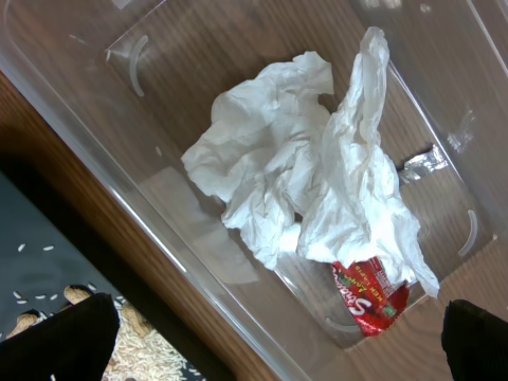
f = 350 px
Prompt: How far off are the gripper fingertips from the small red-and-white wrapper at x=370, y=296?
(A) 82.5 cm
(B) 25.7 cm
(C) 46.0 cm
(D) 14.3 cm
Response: (D)

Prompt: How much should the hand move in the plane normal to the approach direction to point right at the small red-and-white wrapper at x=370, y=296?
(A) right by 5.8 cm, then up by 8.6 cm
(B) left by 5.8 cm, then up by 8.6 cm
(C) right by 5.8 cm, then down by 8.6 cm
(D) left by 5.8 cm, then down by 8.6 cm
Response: (C)

